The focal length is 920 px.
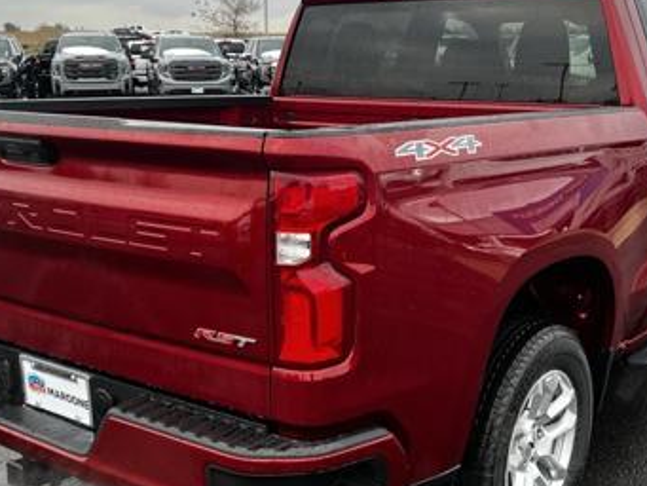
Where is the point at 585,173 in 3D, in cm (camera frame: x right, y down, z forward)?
(84, -22, 297)

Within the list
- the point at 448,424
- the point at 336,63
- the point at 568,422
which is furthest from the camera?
the point at 336,63

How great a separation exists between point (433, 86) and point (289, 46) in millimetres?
944

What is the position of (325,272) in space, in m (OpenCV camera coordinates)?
(0.00, 0.07, 2.13)

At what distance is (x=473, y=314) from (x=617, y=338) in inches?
44.5

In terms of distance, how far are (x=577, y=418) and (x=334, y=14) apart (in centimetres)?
224

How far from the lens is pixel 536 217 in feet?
8.88

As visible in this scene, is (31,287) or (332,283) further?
(31,287)

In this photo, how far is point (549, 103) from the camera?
12.1 ft

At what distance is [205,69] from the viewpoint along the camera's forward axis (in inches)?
891

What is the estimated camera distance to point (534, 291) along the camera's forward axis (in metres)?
3.10

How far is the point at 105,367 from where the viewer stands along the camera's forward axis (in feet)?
8.41

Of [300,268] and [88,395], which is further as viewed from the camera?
[88,395]

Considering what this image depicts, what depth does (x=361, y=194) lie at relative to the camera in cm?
215

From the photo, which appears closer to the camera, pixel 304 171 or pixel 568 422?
pixel 304 171

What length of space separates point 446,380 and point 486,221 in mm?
446

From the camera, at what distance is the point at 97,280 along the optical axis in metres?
2.52

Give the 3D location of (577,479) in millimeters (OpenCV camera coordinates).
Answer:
(925, 858, 3283)

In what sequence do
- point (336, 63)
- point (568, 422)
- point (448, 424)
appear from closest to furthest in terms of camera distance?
point (448, 424)
point (568, 422)
point (336, 63)

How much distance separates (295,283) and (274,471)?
45 cm

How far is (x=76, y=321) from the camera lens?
2632 millimetres

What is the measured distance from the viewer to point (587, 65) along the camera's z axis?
365cm

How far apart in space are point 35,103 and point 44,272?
1.36 m
